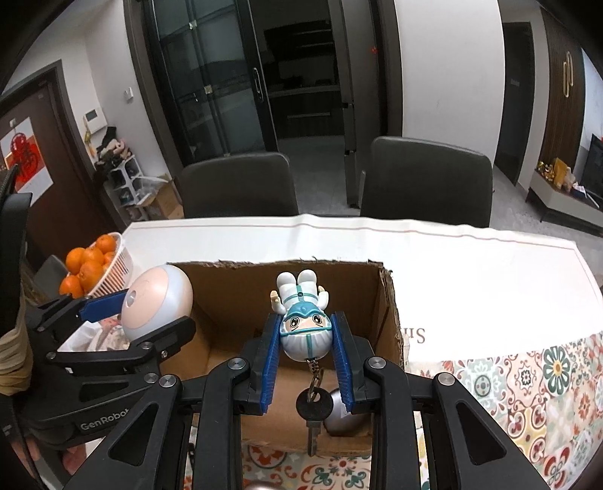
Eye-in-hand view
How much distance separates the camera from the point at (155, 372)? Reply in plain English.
0.09 meters, roughly.
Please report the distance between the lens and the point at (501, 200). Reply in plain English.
Roughly 1.61 meters from the viewpoint.
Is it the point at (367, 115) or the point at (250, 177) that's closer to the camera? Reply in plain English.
Closer: the point at (250, 177)
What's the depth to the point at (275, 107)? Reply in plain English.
About 2.66 meters from the camera.
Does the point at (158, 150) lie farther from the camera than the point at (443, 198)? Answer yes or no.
yes
